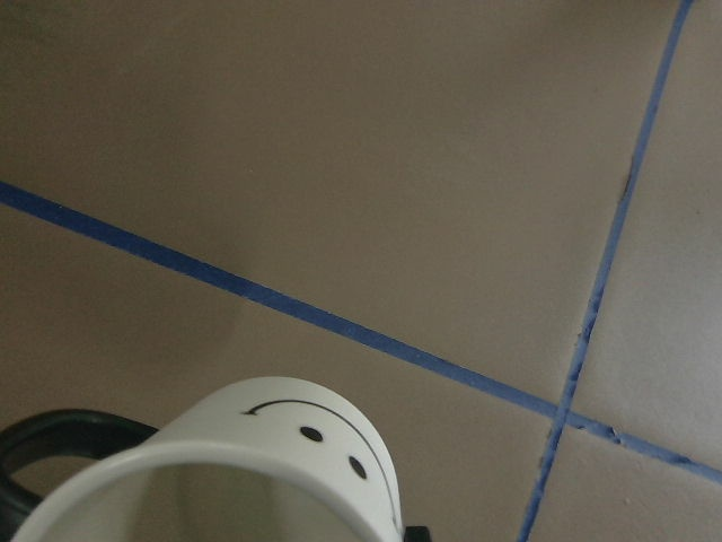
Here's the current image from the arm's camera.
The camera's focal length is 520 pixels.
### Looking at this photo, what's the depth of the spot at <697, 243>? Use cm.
40.7 cm

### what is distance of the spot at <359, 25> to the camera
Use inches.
12.2 in

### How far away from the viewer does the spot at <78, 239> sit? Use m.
0.262 m

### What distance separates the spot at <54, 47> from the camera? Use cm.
25.7 cm

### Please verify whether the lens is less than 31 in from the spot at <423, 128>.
yes

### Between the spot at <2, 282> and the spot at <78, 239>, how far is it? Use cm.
3.9 cm

